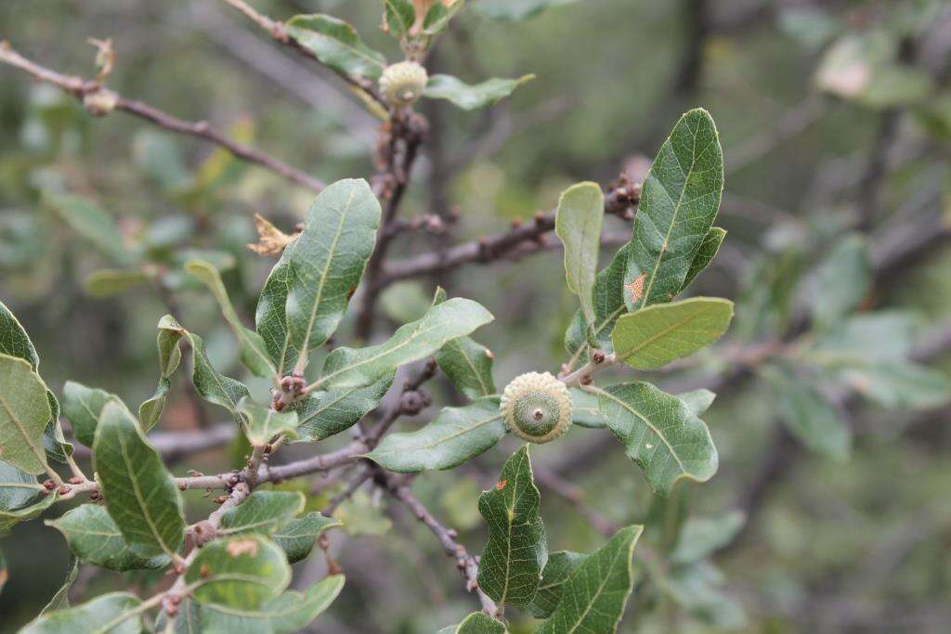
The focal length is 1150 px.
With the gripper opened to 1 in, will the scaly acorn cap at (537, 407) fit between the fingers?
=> yes
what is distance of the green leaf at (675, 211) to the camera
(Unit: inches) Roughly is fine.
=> 9 in
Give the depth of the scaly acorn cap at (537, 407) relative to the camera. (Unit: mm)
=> 217 mm
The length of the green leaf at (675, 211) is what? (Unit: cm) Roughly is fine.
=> 4 cm
